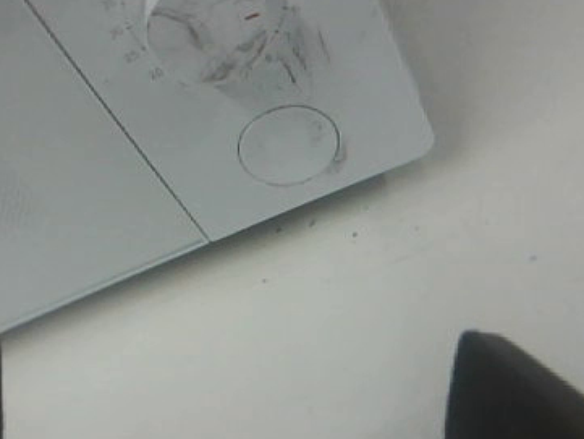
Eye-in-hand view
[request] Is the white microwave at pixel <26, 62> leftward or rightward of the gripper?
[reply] left
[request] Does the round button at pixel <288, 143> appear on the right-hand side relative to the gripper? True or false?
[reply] true
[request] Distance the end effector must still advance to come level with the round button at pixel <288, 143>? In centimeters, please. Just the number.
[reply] 16.7
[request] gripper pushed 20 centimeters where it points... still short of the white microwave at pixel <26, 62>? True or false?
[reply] false
